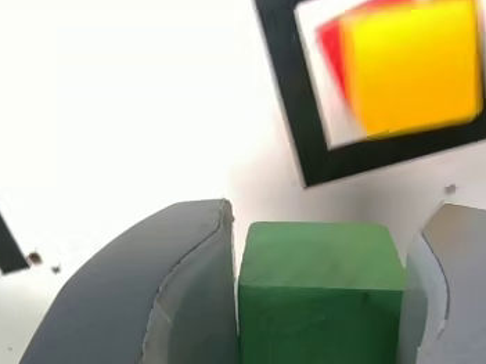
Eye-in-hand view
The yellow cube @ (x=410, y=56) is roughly 1.7 inches across.
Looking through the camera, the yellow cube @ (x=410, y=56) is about 7.1 inches away.
